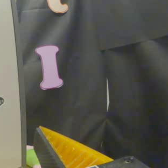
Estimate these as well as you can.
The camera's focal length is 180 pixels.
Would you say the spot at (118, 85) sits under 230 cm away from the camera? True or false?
true
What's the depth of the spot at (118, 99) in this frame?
around 122.2 cm
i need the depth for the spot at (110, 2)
around 113.3 cm
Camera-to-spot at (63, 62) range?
around 113.7 cm
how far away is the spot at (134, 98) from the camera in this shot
around 111.2 cm
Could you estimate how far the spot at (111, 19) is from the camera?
around 116.0 cm
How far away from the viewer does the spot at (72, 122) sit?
around 119.6 cm
